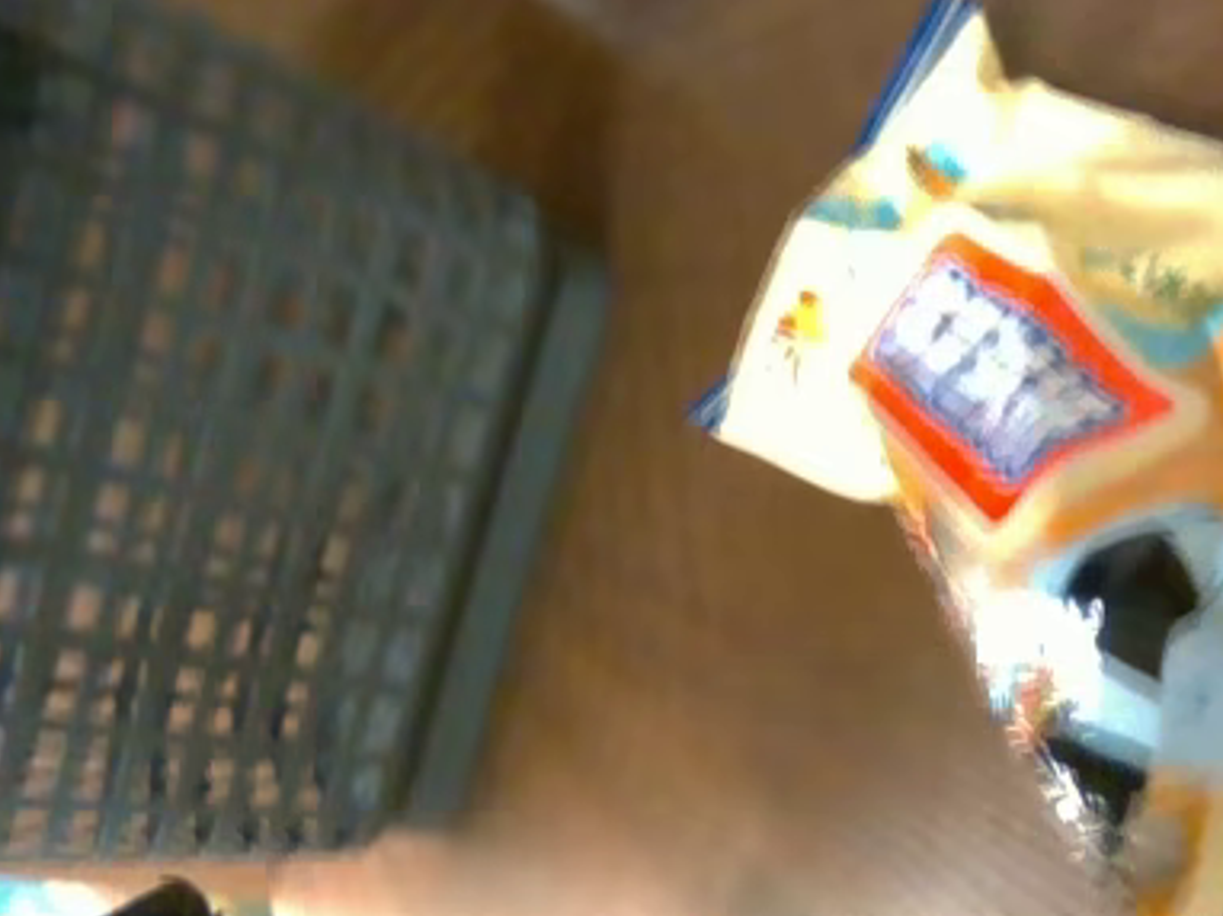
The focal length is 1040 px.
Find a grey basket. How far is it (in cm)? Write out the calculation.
Pixel: (145, 613)
Edge pixels: (78, 858), (296, 77)
Apparent span = √((296 − 78)² + (858 − 77)²) = 811 px
Physical span ≈ 34.9 cm
Depth = focal length × physical span ÷ apparent span = 1040 × 34.9 ÷ 811 = 44.8 cm
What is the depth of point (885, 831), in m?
0.271
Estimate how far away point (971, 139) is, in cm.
27.5
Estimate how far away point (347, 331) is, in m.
0.458
